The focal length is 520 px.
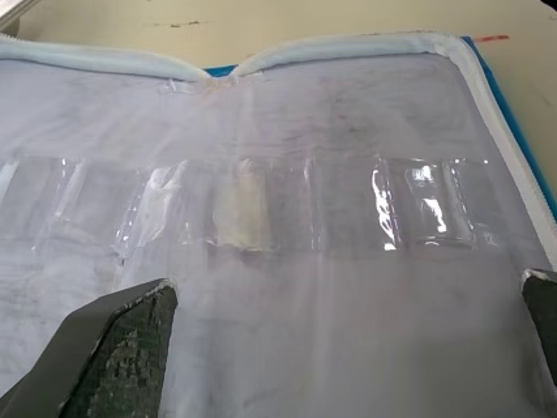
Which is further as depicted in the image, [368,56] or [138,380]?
[368,56]

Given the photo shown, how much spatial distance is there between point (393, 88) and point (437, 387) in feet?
0.34

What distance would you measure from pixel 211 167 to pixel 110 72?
3.04 inches

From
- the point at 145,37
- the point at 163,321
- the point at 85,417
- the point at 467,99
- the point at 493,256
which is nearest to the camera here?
the point at 85,417

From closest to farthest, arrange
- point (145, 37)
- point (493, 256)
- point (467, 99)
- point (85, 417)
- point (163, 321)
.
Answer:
point (85, 417)
point (163, 321)
point (493, 256)
point (467, 99)
point (145, 37)

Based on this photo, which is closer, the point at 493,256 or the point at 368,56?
the point at 493,256

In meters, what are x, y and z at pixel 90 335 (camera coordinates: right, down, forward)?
(-0.026, 0.017, 0.070)

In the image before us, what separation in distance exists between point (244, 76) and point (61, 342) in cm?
13.0

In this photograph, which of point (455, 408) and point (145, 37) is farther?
point (145, 37)

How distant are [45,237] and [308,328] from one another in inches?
2.76

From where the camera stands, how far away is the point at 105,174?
0.472 ft

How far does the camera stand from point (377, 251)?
0.377ft

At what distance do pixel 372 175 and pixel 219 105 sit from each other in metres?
0.06

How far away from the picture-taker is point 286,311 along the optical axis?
10.7 cm

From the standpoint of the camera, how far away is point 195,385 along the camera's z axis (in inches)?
3.72

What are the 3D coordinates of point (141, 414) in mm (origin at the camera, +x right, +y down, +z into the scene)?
(-20, 31, 76)

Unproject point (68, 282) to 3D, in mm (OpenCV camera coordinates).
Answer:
(-47, 17, 117)

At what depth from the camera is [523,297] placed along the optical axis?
100 millimetres

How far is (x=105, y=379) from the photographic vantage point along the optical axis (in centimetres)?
6.7

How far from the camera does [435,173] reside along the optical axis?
5.21 inches

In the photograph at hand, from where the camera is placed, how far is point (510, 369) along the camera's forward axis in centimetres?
9.1

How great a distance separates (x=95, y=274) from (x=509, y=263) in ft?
0.30

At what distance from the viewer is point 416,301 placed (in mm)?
105
